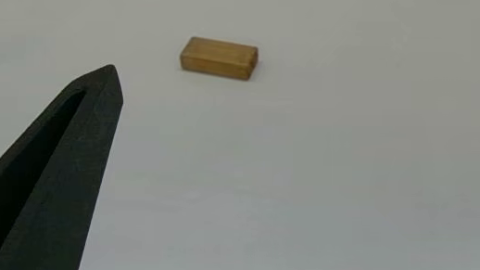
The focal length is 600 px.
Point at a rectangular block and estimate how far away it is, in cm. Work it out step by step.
Position in the image: (219, 57)
Edges: (180, 52), (255, 65)
Size in pixels = sqrt((255 - 180)^2 + (65 - 52)^2) = 76 px
Actual size ≈ 6.3 cm
Depth = focal length * actual size / size in pixels = 600 * 6.3 / 76 = 49.7 cm
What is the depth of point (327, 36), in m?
0.533
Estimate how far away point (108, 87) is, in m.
0.114
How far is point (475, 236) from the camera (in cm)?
36.9
